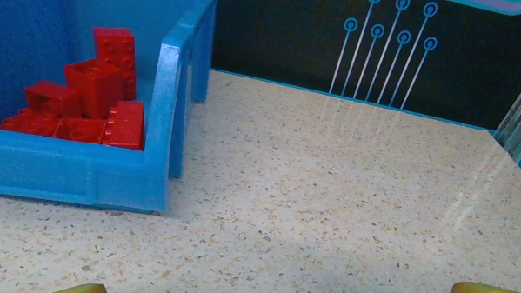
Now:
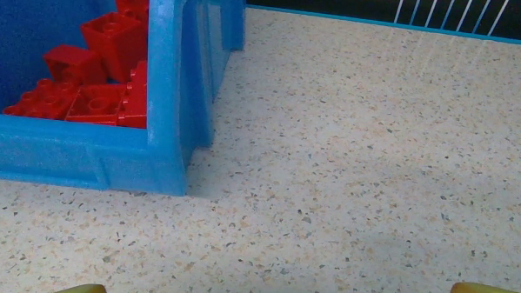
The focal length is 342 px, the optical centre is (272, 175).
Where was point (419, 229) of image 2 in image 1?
[357, 247]
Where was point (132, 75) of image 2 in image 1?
[113, 112]
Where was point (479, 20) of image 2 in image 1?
[393, 96]
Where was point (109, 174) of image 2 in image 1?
[98, 189]
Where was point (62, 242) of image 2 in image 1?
[39, 253]
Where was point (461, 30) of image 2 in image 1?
[380, 103]
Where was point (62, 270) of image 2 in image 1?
[40, 278]
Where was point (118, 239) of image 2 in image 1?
[97, 251]
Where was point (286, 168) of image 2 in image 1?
[247, 198]
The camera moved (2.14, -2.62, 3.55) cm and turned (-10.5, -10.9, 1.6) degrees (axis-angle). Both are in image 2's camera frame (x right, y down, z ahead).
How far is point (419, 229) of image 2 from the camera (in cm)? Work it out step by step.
Same point in image 1: (357, 247)
Lens distortion: small
With the camera's turn undone = (357, 247) rotated by (10.5, 10.9, -1.6) degrees = (429, 182)
Shift in y = 182 - 229 = -47 px
Pixels from centre = 182 - 175 = 7 px
Depth = (focal length * move down - pixels from centre * move ahead) / shift = (342 * (-2.62) - 7 * 3.55) / (-47) = (-896.04 - 24.85) / (-47) = -920.89 / (-47) = 19.6 cm
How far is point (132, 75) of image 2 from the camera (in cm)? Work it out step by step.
Same point in image 1: (113, 112)
Lens distortion: small
With the camera's turn undone = (113, 112) rotated by (10.5, 10.9, -1.6) degrees = (178, 54)
Shift in x = 178 - 132 = 46 px
Pixels from centre = 178 - 272 = -94 px
Depth = (focal length * move right - pixels from centre * move ahead) / shift = (342 * 2.14 - (-94) * 3.55) / 46 = (731.88 - (-333.7)) / 46 = 1065.58 / 46 = 23.2 cm
